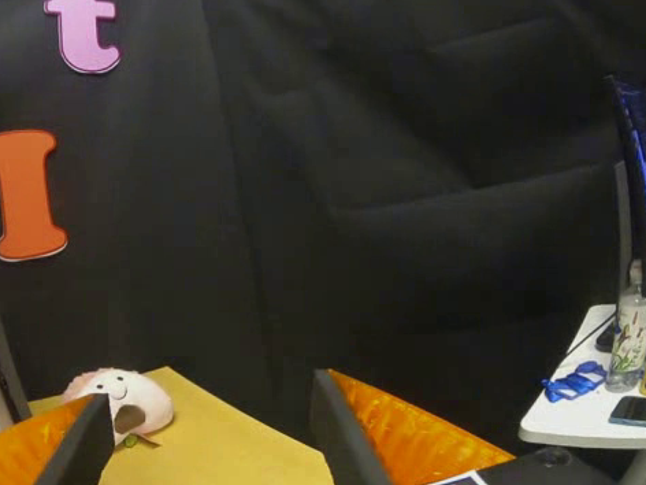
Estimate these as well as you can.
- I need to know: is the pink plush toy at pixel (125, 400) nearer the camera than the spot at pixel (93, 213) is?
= yes
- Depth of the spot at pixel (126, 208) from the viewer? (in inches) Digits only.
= 40.1
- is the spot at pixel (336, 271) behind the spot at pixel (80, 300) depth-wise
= yes
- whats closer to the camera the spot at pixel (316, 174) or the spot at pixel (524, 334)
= spot at pixel (524, 334)
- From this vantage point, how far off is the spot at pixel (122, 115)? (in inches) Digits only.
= 39.0
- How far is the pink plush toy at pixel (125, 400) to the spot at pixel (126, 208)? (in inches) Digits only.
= 21.3
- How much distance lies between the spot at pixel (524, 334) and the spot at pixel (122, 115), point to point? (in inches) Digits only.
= 45.0
